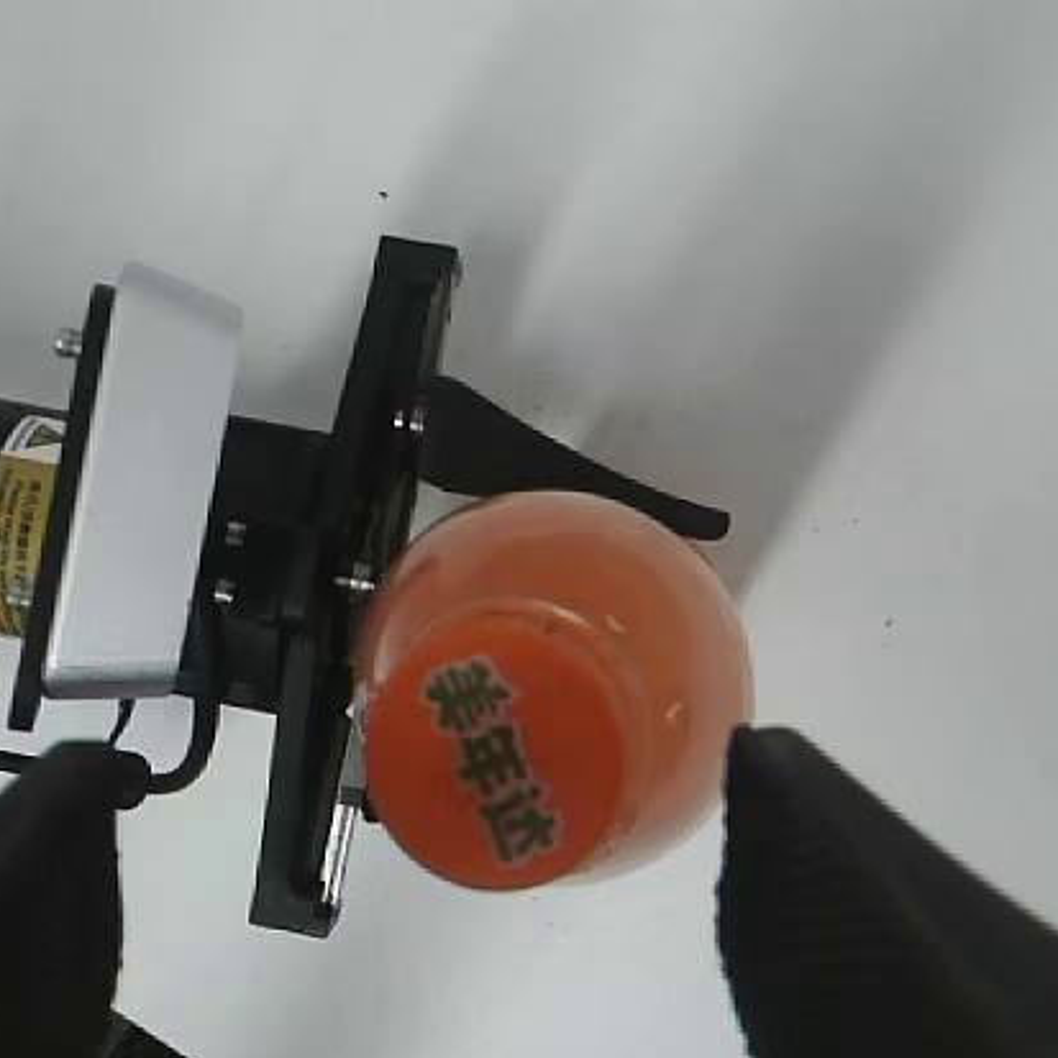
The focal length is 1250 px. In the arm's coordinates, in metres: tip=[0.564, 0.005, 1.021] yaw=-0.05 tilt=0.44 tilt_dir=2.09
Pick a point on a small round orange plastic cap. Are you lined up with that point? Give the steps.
Small round orange plastic cap: at (495, 731)
Spot straight below the gripper: (448, 802)
Offset right in the picture ≈ 0.005 m
Offset up in the picture ≈ 0.008 m
Picture right, in the arm's axes = (cos(yaw), sin(yaw)) = (cos(-0.05), sin(-0.05)) = (0.999, -0.050)
Picture up, in the arm's axes = (-sin(yaw), cos(yaw)) = (0.050, 0.999)
Move = offset right × picture right + offset up × picture up = 0.005 × (0.999, -0.050) + 0.008 × (0.050, 0.999) = (0.005, 0.008) m
Goal = tip + move = (0.564, 0.005) + (0.005, 0.008) = (0.569, 0.013) m
Distance to move = √(0.005² + 0.008²) = 0.009 m
Lined up (within 0.02 m)? 0.009 < 0.02, so yes
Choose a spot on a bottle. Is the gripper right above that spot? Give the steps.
Bottle: at (552, 667)
Spot straight below the gripper: (448, 802)
Offset right in the picture ≈ 0.010 m
Offset up in the picture ≈ 0.015 m
Picture right, in the arm's axes = (cos(yaw), sin(yaw)) = (cos(-0.05), sin(-0.05)) = (0.999, -0.050)
Picture up, in the arm's axes = (-sin(yaw), cos(yaw)) = (0.050, 0.999)
Move = offset right × picture right + offset up × picture up = 0.010 × (0.999, -0.050) + 0.015 × (0.050, 0.999) = (0.011, 0.014) m
Goal = tip + move = (0.564, 0.005) + (0.011, 0.014) = (0.575, 0.019) m
Distance to move = √(0.011² + 0.014²) = 0.018 m
Lined up (within 0.02 m)? 0.018 < 0.02, so yes
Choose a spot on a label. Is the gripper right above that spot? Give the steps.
Label: at (11, 523)
Spot straight below the gripper: (448, 802)
Offset right in the picture ≈ -0.122 m
Offset up in the picture ≈ 0.026 m
Picture right, in the arm's axes = (cos(yaw), sin(yaw)) = (cos(-0.05), sin(-0.05)) = (0.999, -0.050)
Picture up, in the arm's axes = (-sin(yaw), cos(yaw)) = (0.050, 0.999)
Move = offset right × picture right + offset up × picture up = -0.122 × (0.999, -0.050) + 0.026 × (0.050, 0.999) = (-0.121, 0.032) m
Goal = tip + move = (0.564, 0.005) + (-0.121, 0.032) = (0.443, 0.037) m
Distance to move = √((-0.121)² + 0.032²) = 0.125 m
Lined up (within 0.02 m)? 0.125 ≥ 0.02, so no
